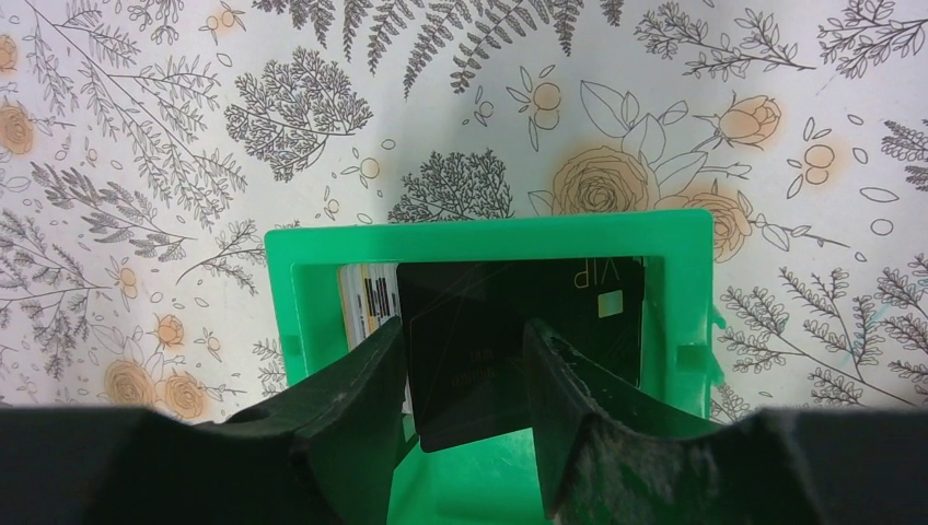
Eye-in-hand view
Which direction and how far sideways to align the fingertips with the dark card located at (x=491, y=306)? Tell me briefly.
0.8 centimeters to the right or so.

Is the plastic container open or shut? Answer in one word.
Open

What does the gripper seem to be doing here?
It seems to be handling a black card, either placing it in or taking it out of a green container.

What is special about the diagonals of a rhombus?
The diagonals of a rhombus cross at right angles and bisect each other.

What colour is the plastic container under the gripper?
Bright green

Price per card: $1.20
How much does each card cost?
$1.20 per card

